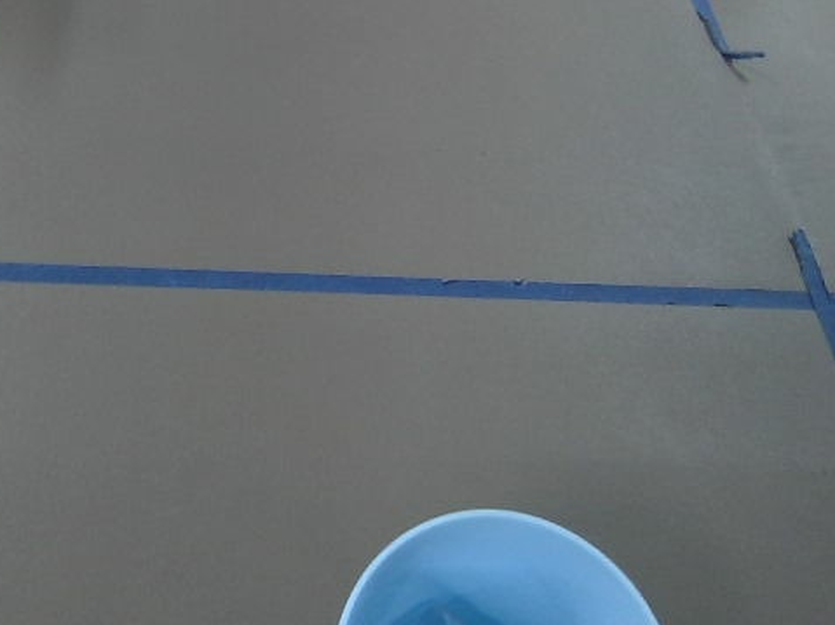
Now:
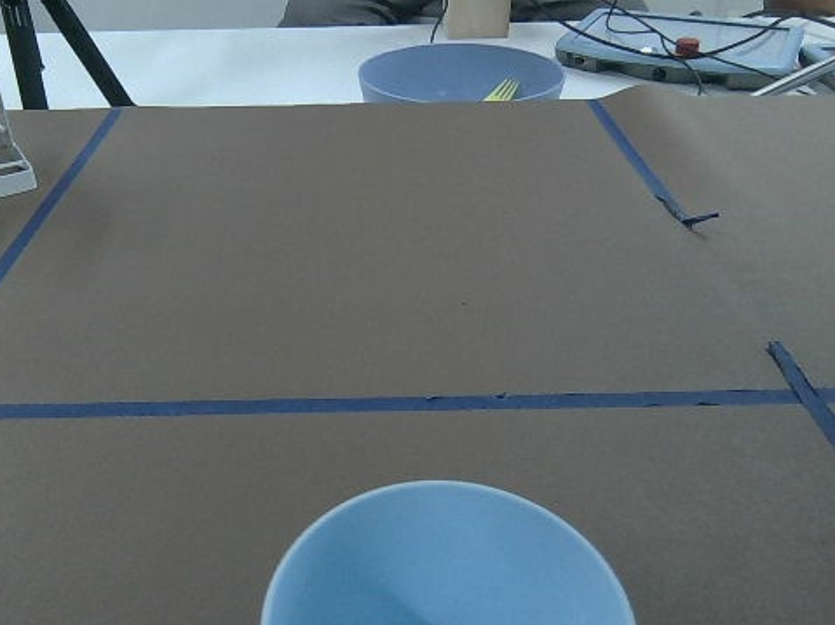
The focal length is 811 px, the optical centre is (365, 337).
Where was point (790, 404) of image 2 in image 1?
[803, 310]
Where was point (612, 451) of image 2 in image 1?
[627, 359]
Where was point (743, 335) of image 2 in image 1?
[769, 218]
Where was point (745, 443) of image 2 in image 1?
[755, 355]
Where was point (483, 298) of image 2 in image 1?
[505, 149]
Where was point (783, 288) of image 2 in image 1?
[817, 158]
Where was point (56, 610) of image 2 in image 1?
[81, 521]
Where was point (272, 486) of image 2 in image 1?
[288, 384]
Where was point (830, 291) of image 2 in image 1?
out of view
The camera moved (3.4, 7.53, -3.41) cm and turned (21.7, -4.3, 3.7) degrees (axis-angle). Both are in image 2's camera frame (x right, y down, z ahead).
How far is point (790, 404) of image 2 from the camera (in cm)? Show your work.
Match in image 1: (803, 310)
Lens distortion: small
Corrected for the turn = (803, 310) rotated by (-21.7, 4.3, -3.7) degrees = (921, 601)
Disparity in y = 601 - 404 = 197 px
Pixels from centre = 601 - 337 = 264 px
Depth = (focal length * move down - pixels from centre * move ahead) / disparity = (811 * 7.53 - 264 * (-3.41)) / 197 = (6106.83 - (-900.24)) / 197 = 7007.07 / 197 = 35.6 cm
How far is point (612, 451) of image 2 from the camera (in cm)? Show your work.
Match in image 1: (627, 359)
Lens distortion: small
Corrected for the turn = (627, 359) rotated by (-21.7, 4.3, -3.7) degrees = (734, 669)
Disparity in y = 669 - 451 = 218 px
Pixels from centre = 669 - 337 = 332 px
Depth = (focal length * move down - pixels from centre * move ahead) / disparity = (811 * 7.53 - 332 * (-3.41)) / 218 = (6106.83 - (-1132.12)) / 218 = 7238.95 / 218 = 33.2 cm
